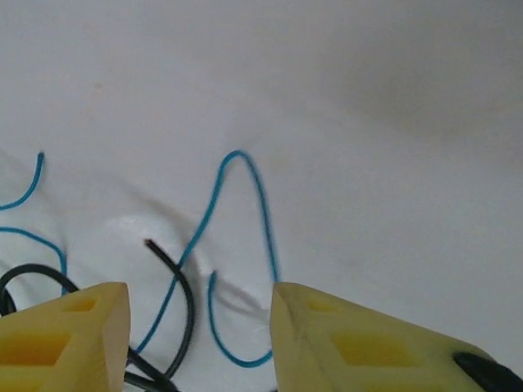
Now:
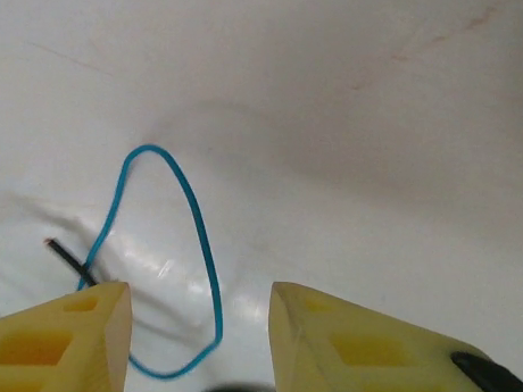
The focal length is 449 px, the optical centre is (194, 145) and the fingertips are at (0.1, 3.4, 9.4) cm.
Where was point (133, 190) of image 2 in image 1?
[226, 191]
